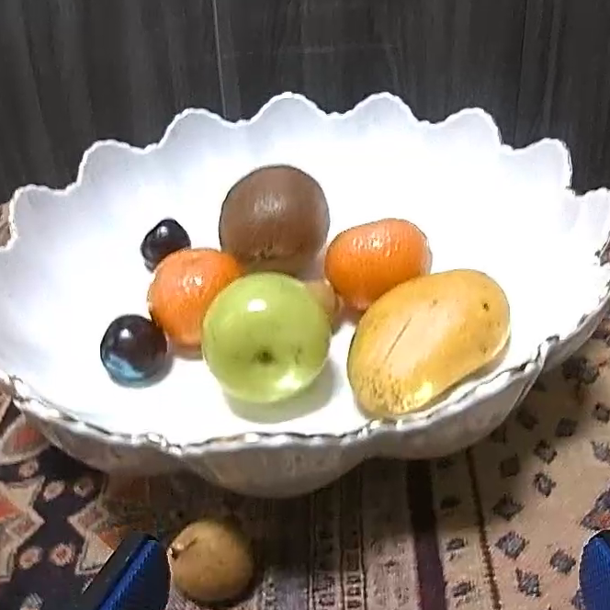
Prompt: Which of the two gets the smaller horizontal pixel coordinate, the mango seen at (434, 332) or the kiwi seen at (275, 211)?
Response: the kiwi

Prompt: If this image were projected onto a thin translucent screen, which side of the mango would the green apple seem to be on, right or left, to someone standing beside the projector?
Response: left

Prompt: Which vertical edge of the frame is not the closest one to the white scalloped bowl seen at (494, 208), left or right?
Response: left

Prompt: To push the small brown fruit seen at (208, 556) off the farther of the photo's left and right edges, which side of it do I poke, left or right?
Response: left

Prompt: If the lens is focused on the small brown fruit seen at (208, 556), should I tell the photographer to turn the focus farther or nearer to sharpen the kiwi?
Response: farther

